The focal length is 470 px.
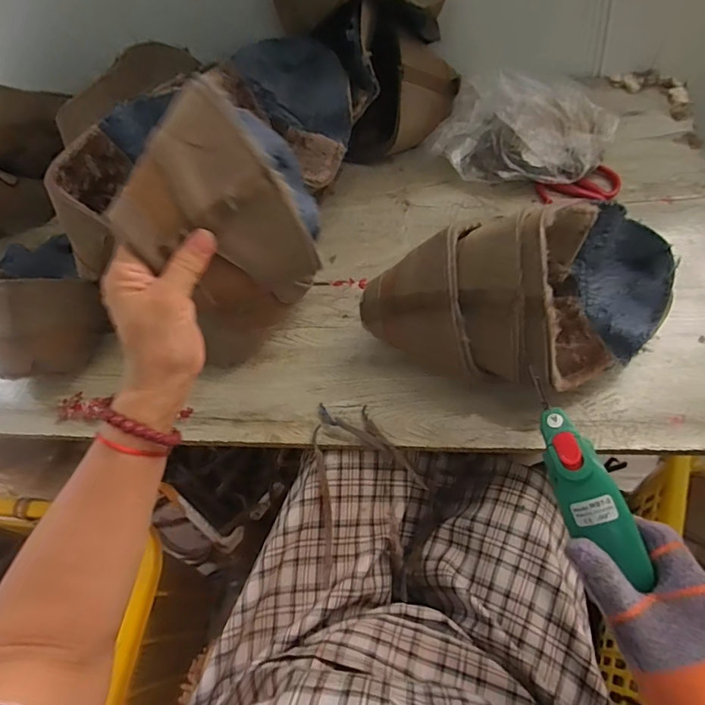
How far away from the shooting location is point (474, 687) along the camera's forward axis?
15.40 inches

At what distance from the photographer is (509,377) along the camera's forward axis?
0.464 metres

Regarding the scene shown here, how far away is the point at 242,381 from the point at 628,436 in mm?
430

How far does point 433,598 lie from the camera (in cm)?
53.0

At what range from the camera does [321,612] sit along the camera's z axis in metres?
0.441

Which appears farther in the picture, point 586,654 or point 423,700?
point 586,654

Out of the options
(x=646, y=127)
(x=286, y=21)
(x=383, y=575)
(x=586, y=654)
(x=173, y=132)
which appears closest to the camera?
(x=173, y=132)

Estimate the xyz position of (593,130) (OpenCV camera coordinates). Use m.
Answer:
(0.320, -0.295, 0.632)

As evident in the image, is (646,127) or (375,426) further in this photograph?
(646,127)

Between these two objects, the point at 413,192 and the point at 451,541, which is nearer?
the point at 451,541

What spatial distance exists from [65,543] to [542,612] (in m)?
0.420

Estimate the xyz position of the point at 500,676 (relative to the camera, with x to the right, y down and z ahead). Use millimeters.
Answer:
(123, 270, 395)

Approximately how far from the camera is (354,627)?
0.426 meters

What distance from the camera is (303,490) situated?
1.651ft

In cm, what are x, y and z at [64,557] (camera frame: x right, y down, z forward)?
(-18.9, 13.4, 31.1)

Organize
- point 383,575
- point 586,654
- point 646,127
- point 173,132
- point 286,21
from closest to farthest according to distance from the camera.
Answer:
point 173,132 < point 586,654 < point 383,575 < point 286,21 < point 646,127

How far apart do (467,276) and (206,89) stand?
27.1 centimetres

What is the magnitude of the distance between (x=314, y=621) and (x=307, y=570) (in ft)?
0.169

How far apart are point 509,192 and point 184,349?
0.543 metres

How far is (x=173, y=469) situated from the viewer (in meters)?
0.884

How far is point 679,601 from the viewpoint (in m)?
0.287

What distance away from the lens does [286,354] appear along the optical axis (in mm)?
585

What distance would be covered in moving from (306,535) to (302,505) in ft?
0.102
